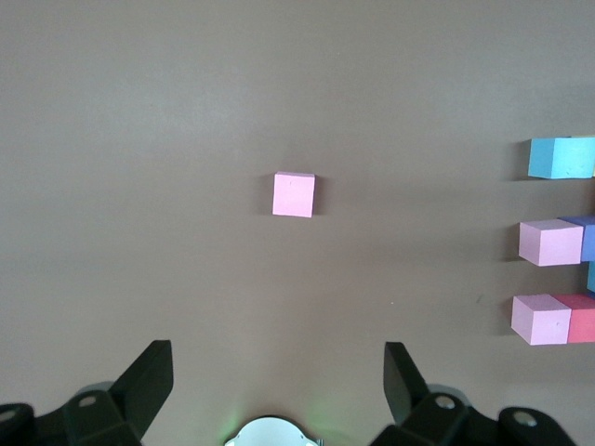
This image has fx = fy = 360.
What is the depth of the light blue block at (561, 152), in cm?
52.2
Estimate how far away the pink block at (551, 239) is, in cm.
59.2
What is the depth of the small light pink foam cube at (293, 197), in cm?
54.4
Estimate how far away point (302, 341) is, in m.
0.669
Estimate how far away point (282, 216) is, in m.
0.618
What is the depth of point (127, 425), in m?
0.088
